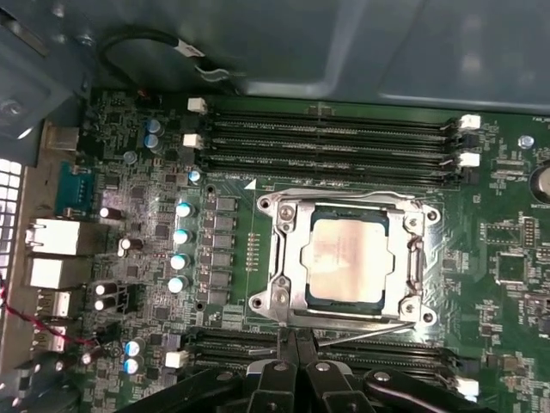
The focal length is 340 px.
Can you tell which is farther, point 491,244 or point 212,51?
point 491,244

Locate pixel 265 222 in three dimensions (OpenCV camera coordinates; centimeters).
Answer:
(-0.5, 0.7, 19.3)

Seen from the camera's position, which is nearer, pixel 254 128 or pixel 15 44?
pixel 15 44

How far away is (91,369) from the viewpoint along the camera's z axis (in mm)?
189

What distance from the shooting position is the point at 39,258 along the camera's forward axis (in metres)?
0.168

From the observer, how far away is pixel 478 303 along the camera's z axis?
7.31 inches

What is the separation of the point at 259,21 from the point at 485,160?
0.146 metres

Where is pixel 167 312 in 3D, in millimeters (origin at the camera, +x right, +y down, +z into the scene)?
(-59, 57, 190)

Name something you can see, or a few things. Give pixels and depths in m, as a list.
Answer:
- CPU socket [283,284]: 0.186 m
- green motherboard [506,258]: 0.188 m

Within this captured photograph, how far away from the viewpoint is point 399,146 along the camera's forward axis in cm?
19.2

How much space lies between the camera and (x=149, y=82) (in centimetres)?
19.1

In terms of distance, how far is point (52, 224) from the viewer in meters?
0.167

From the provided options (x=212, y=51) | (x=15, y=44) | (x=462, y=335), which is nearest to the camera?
(x=15, y=44)

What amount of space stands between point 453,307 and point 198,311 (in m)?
0.141

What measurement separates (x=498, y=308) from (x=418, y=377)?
2.29 inches

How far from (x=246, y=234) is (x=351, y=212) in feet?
0.197

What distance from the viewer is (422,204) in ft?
0.616

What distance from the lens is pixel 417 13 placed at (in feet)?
0.406
